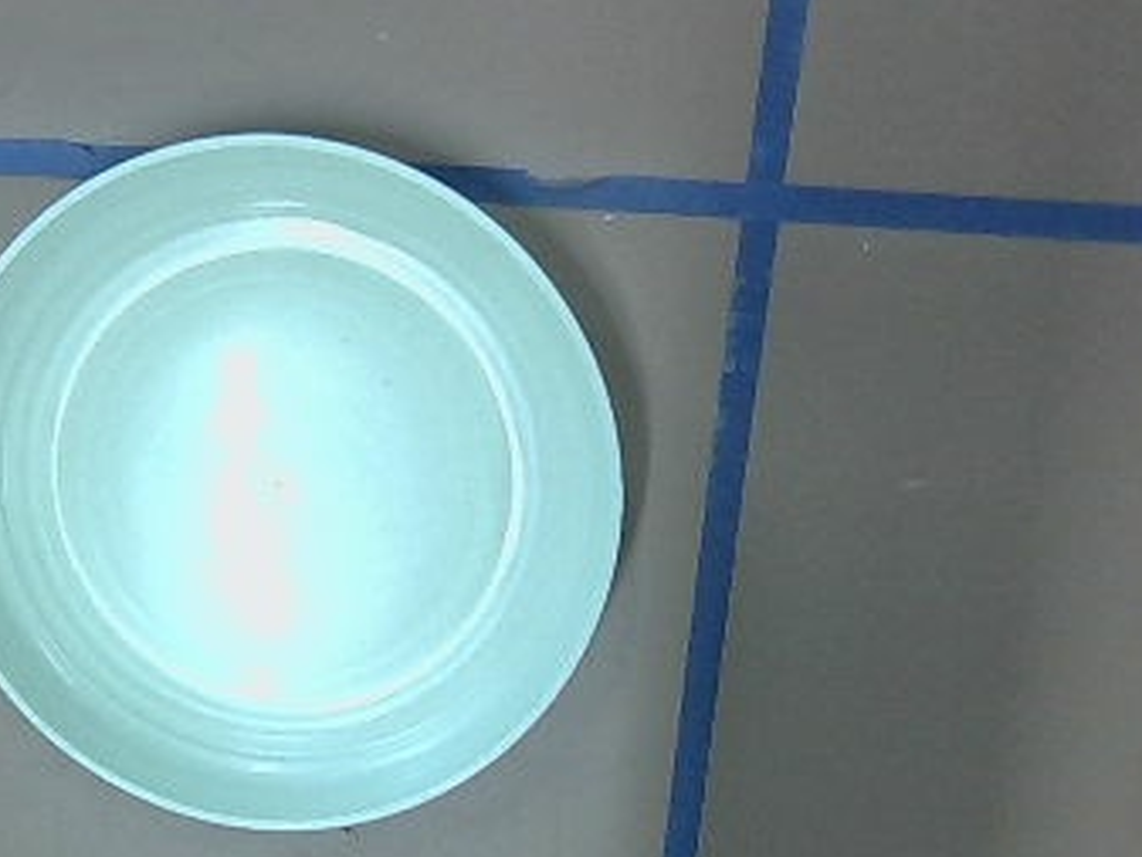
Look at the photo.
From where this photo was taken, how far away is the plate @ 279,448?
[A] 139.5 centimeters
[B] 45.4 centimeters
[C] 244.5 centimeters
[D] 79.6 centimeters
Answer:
B
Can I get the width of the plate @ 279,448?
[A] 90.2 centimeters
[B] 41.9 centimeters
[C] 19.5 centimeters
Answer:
C
